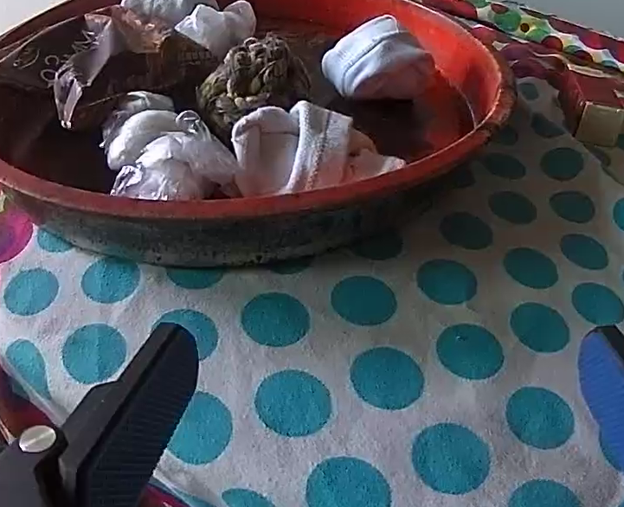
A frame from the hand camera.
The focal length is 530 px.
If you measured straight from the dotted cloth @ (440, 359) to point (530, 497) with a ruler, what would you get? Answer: 5.8 cm
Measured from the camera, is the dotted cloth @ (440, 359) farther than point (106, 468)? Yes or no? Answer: yes
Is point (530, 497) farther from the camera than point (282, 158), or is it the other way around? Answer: point (282, 158)
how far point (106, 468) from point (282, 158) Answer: 15.7 cm
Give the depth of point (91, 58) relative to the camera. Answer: 24.6 cm
